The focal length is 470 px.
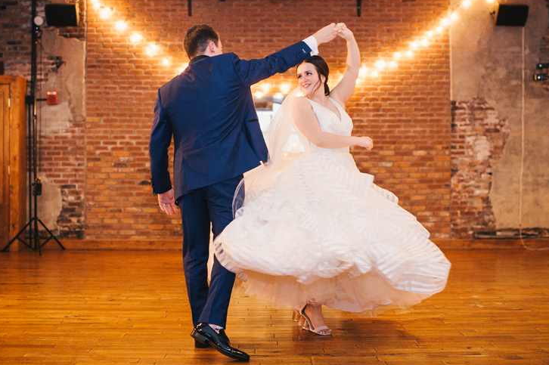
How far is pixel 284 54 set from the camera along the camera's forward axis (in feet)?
7.23

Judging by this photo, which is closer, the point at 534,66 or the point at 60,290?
the point at 60,290

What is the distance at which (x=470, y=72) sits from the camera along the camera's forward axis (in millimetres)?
6028

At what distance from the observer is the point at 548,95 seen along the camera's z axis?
608 centimetres

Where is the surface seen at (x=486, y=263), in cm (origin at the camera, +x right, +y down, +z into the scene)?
(224, 86, 496)

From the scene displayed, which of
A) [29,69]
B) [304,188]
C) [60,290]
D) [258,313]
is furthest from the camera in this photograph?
[29,69]

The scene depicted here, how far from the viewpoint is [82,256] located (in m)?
5.36

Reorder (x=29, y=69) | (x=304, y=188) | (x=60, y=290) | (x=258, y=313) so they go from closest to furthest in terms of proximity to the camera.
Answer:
(x=304, y=188) → (x=258, y=313) → (x=60, y=290) → (x=29, y=69)

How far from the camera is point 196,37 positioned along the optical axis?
7.53ft

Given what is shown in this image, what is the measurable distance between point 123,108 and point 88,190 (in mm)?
1142

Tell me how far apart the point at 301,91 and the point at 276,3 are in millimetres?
3593

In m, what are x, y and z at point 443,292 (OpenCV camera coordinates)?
(1.32, 0.85, 3.65)

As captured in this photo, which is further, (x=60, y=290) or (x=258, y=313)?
(x=60, y=290)

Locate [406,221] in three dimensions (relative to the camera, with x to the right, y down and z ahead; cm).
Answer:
(68, 20, 243)

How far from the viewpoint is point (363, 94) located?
5986 millimetres

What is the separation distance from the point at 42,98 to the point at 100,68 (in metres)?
0.83

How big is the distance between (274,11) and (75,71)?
8.72 ft

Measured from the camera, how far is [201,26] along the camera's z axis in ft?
7.64

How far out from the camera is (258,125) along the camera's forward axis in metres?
2.35

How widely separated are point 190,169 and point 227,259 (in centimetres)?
47

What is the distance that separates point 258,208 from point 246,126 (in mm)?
417

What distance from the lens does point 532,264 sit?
4.82 metres

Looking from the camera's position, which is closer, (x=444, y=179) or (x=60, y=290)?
(x=60, y=290)
